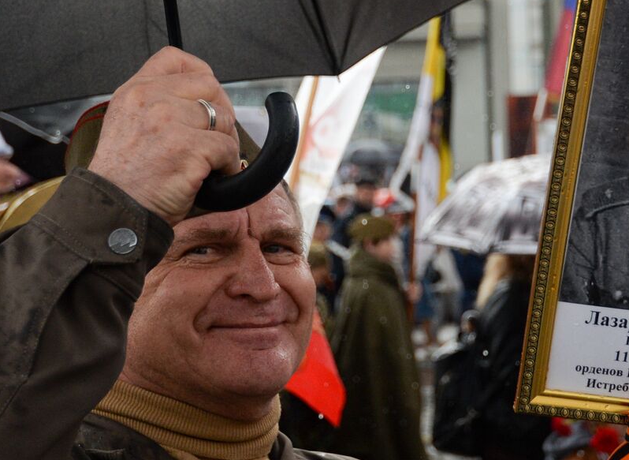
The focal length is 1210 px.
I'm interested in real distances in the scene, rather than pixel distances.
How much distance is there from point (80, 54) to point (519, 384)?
3.29ft

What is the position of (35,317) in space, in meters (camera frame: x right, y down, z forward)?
(-0.32, 0.10, 1.41)

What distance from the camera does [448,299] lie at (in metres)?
20.1

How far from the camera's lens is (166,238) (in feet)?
4.95

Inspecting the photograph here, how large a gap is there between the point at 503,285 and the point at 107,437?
3.74 meters

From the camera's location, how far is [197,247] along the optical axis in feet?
6.65

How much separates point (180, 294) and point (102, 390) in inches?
22.3

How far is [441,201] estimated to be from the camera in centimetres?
837

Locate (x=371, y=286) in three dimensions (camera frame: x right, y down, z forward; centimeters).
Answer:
(36, 36, 764)

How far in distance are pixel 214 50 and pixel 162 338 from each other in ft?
1.89

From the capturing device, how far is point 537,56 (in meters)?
28.7

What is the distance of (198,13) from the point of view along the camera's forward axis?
7.35 feet

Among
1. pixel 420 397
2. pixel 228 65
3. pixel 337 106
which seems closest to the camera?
pixel 228 65

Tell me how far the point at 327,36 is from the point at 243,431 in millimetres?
760

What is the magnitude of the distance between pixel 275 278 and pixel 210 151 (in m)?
0.59

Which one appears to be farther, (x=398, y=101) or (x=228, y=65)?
(x=398, y=101)

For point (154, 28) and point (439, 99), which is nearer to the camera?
point (154, 28)

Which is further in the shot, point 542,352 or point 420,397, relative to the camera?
point 420,397

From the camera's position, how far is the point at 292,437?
18.8ft

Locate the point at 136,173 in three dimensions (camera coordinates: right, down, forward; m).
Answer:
(-0.22, -0.07, 1.50)

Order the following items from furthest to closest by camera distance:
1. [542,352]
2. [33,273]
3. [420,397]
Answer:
[420,397] > [542,352] > [33,273]

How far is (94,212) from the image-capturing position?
1468 mm

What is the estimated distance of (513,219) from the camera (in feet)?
18.4
